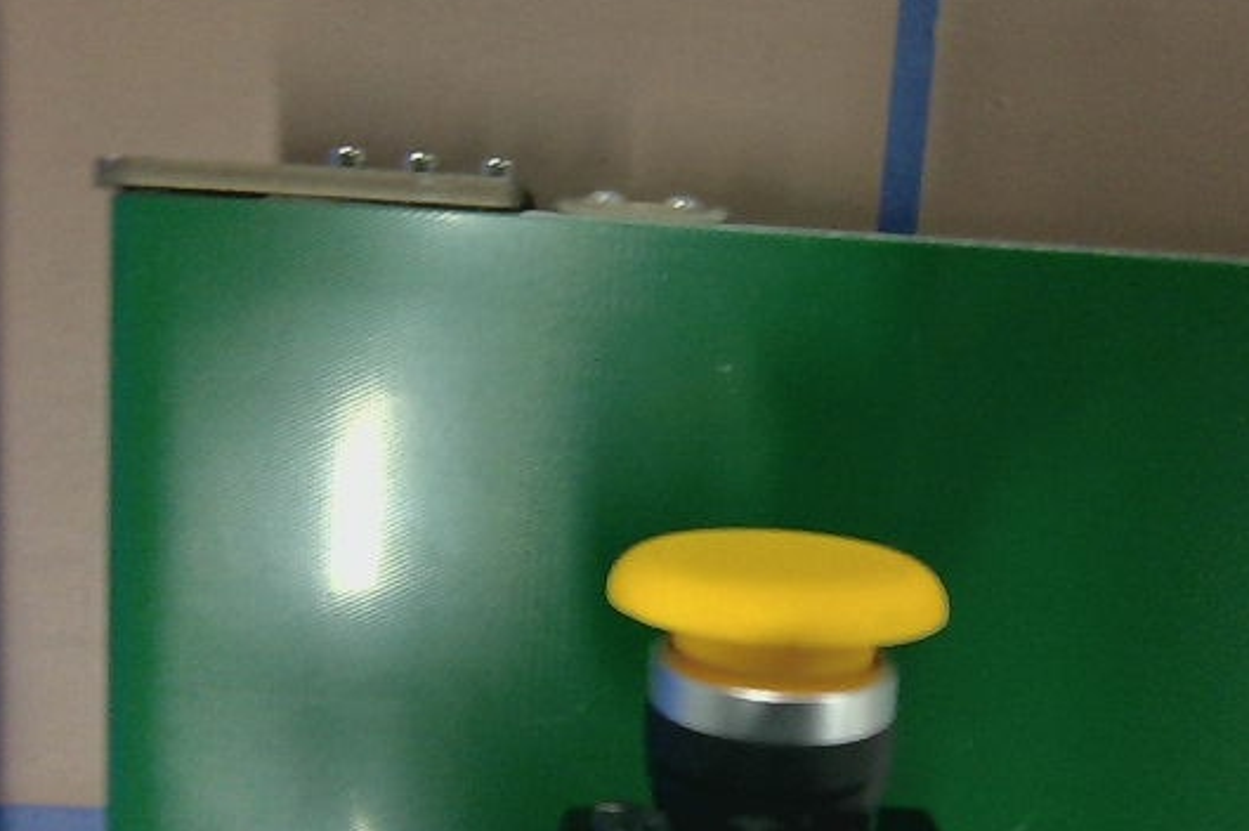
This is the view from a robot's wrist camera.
the yellow button distance to camera: 133 mm
